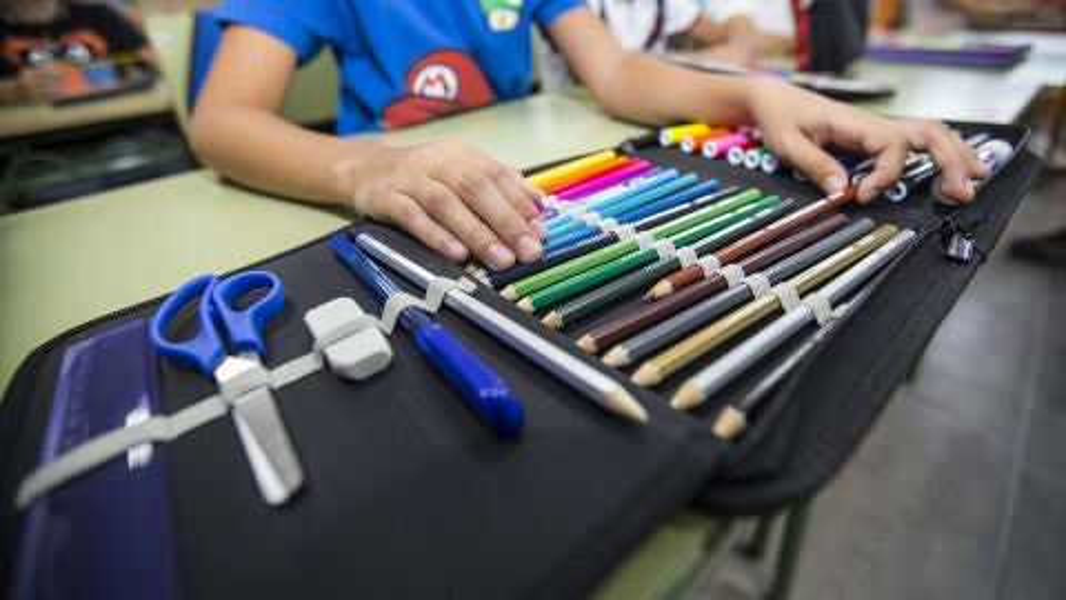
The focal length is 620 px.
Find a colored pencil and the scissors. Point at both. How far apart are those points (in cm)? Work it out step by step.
Colored pencil: pixel (518, 338), depth ≈ 28.2 cm
Scissors: pixel (238, 367), depth ≈ 28.4 cm
Offset in the image plane ≈ 12.8 cm
Depth offset = 28.4 − 28.2 = 0.2 cm
Straight-line distance = √(offset in the image plane² + depth offset²) = √(12.8² + 0.2²) = 12.8 cm
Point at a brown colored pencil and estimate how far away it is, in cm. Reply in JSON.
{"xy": [702, 287], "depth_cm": 32.7}
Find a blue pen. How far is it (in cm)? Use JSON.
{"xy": [440, 350], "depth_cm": 27.4}
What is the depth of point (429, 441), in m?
0.25
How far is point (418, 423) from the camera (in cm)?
25.6
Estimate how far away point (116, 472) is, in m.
0.24
